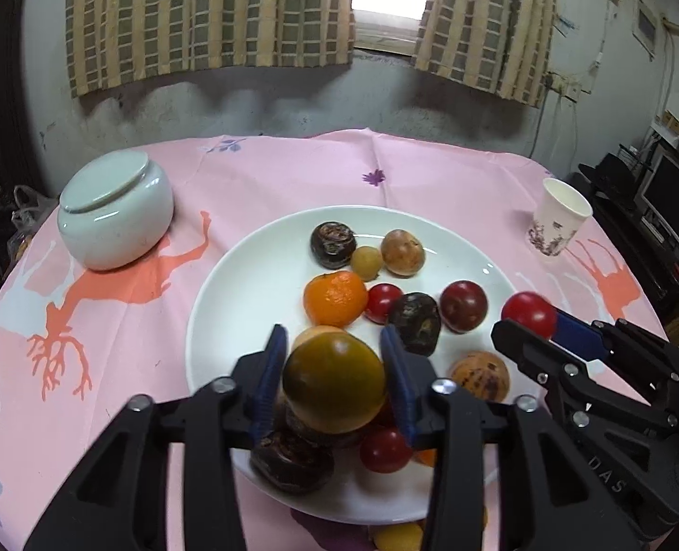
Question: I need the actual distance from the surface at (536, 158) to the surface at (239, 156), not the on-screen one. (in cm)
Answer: 107.7 cm.

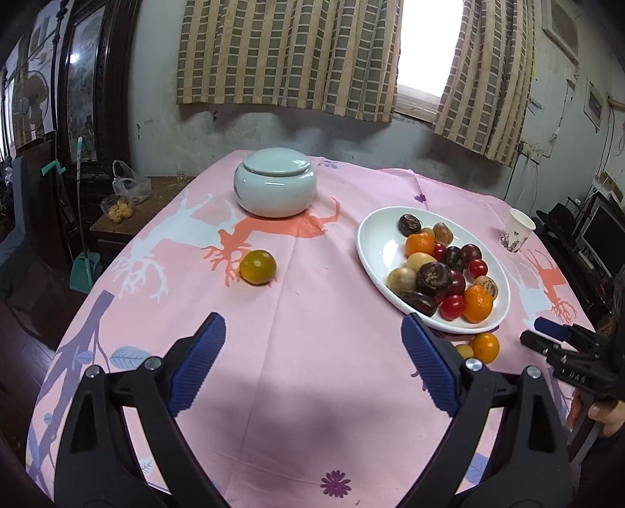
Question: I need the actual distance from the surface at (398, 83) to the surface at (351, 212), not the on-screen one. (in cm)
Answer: 81.5 cm.

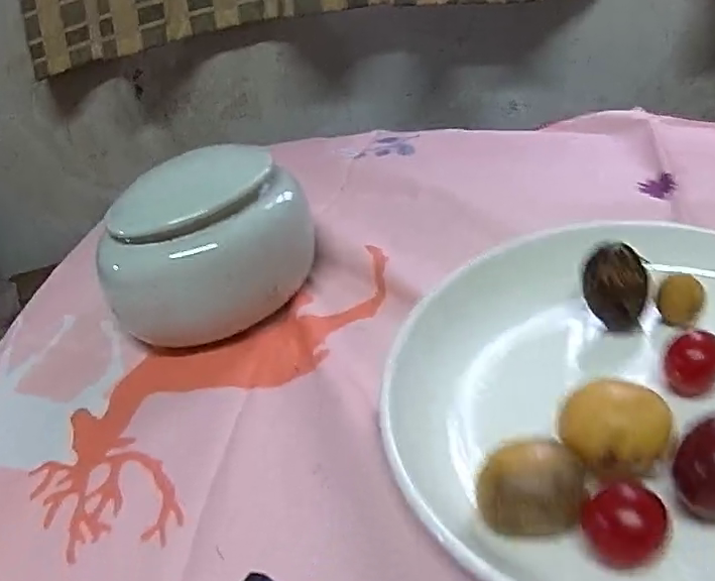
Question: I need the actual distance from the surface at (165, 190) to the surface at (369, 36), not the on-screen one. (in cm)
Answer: 68.8 cm.

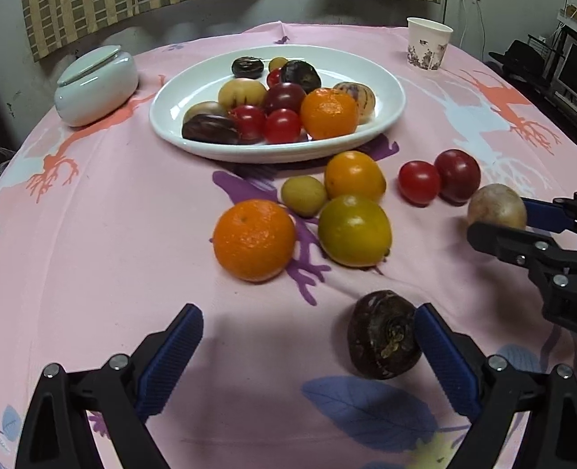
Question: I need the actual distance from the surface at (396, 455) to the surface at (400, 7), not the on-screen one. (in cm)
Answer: 123.5 cm.

